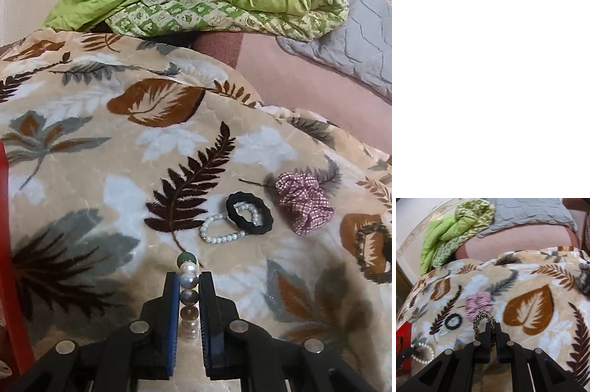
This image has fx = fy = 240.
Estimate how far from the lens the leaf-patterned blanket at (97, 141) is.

Looks like 27.4 cm.

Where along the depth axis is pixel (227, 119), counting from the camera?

36.4 cm, roughly.

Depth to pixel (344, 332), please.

Maybe 17.7 cm.

